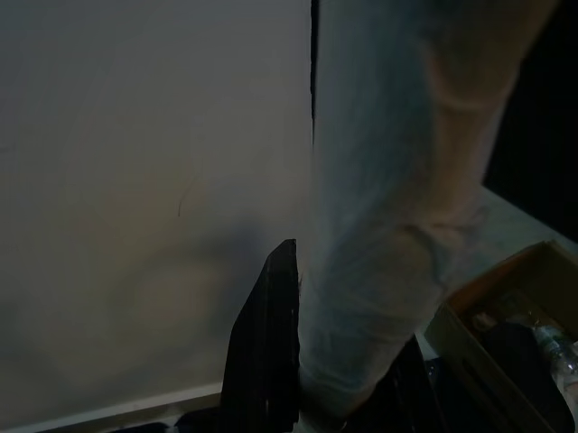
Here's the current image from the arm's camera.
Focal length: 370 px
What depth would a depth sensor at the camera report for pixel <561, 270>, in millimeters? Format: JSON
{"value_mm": 800}
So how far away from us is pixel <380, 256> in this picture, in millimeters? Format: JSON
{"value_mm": 69}
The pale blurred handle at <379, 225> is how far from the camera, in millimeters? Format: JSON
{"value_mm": 67}
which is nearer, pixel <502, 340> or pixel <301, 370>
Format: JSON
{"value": "pixel <301, 370>"}
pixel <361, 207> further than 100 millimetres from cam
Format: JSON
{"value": false}
